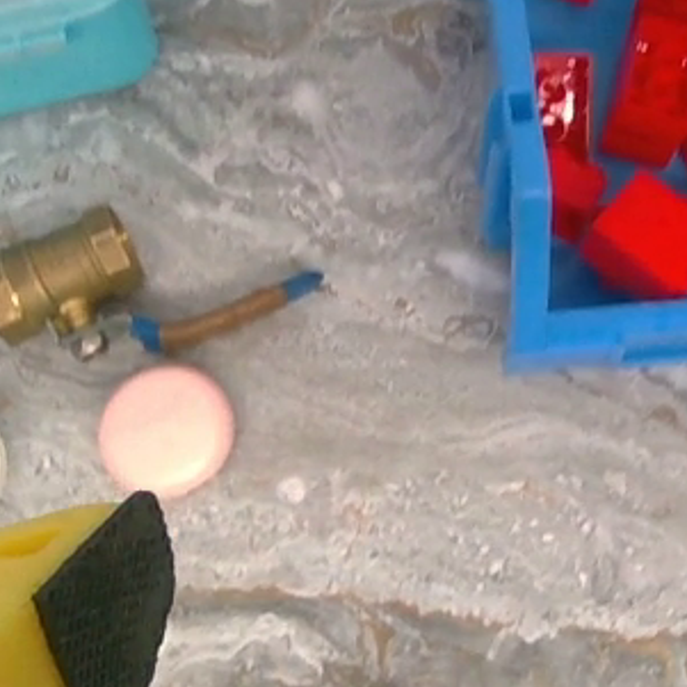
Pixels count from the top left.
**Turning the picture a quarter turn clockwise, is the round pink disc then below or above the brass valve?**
below

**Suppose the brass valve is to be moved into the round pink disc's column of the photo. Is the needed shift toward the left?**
no

